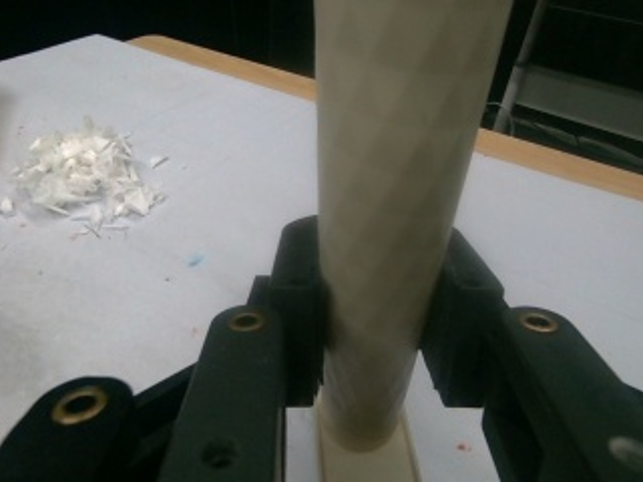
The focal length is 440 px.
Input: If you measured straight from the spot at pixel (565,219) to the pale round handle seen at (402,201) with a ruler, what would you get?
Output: Estimated: 346 millimetres.
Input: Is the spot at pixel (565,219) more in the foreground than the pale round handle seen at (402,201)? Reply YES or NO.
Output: NO
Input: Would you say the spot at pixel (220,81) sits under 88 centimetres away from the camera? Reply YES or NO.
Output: YES
